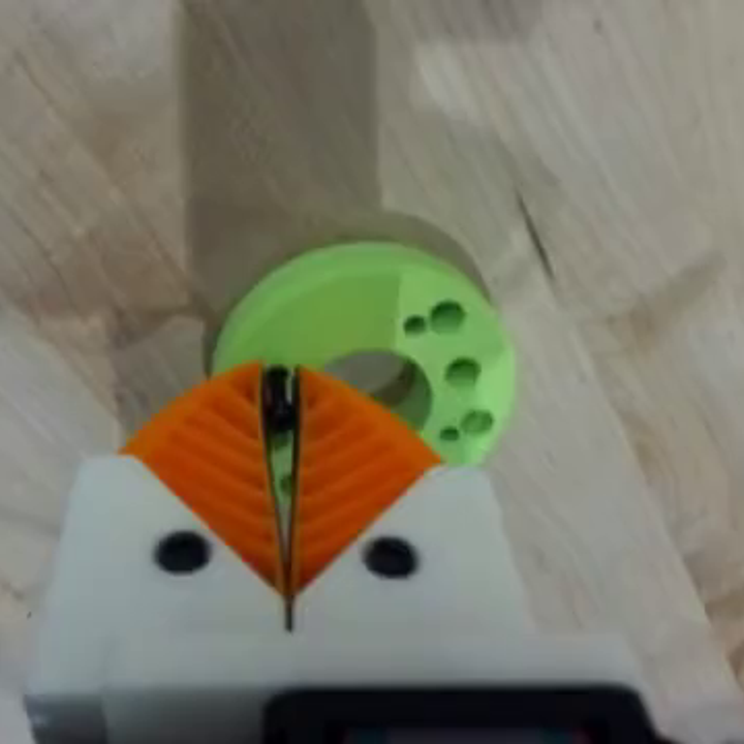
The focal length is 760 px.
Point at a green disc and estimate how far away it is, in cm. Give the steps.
Position in the image: (366, 342)
Edges: (252, 287), (513, 385)
Span in the image = √((513 − 252)² + (385 − 287)²) = 279 px
True span ≈ 8.0 cm
Distance = focal length × true span ÷ span in the image = 760 × 8.0 ÷ 279 = 21.8 cm
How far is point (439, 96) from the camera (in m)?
0.196
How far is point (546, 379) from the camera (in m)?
0.242
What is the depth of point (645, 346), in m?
0.239
